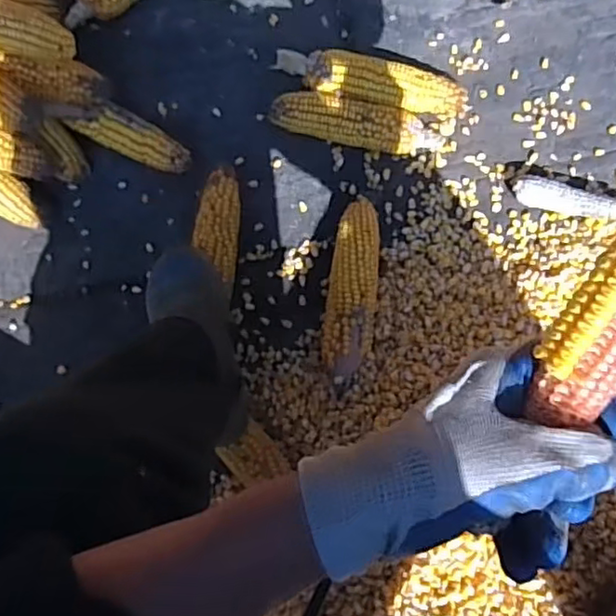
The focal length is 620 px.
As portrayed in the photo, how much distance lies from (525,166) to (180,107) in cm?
45.7

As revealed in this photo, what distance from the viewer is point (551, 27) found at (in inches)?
29.63

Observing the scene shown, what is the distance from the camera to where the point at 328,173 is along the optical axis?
2.578 ft

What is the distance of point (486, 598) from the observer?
0.606m

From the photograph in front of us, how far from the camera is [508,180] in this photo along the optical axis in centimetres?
73.9

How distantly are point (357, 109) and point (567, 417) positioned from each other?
57.2 centimetres

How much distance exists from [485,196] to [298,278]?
0.253m

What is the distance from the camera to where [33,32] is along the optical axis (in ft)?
2.288

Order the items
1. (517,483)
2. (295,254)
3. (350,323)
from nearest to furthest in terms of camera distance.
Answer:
(517,483), (350,323), (295,254)

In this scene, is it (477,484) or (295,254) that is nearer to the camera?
(477,484)

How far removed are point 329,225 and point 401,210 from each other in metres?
0.092

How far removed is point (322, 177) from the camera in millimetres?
787

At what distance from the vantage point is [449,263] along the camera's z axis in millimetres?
734

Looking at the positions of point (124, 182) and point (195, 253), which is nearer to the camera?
point (195, 253)

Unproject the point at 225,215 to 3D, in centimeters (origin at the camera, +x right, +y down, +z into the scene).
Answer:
(-9.7, -11.3, 75.9)

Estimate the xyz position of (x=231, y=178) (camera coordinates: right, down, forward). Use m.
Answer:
(-0.092, -0.161, 0.770)

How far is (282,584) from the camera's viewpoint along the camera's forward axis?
9.92 inches

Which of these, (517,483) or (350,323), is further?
(350,323)

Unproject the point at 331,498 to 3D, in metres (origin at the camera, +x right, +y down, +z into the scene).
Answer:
(0.009, 0.070, 0.232)

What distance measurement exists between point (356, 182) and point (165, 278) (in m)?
0.262

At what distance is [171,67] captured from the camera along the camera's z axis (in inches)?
33.45

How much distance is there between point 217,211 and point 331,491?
56.7 centimetres

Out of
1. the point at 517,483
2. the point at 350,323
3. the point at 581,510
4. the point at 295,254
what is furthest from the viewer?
the point at 295,254
